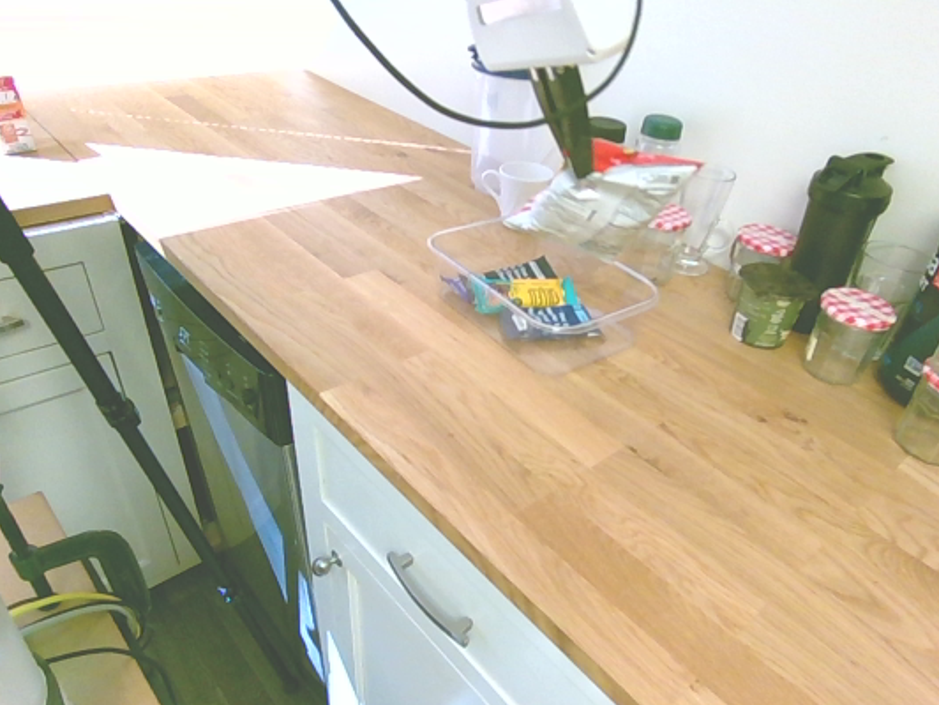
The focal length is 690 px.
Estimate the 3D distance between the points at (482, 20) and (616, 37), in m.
0.173
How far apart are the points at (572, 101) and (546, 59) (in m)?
0.046
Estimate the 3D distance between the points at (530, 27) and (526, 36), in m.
0.012
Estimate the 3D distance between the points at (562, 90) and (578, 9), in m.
0.098
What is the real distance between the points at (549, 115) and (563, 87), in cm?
3.6
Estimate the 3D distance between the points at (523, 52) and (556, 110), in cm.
5.3
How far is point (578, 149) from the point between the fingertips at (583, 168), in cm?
2.4
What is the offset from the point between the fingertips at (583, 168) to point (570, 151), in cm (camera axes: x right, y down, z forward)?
-1.3, -0.8, -2.3
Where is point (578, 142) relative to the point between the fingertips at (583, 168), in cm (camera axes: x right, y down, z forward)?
-0.7, -1.5, -2.4
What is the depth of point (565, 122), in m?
0.584
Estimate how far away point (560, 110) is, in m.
0.579
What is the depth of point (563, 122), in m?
0.585
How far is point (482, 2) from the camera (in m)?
0.588
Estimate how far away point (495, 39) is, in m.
0.599
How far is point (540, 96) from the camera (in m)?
0.596
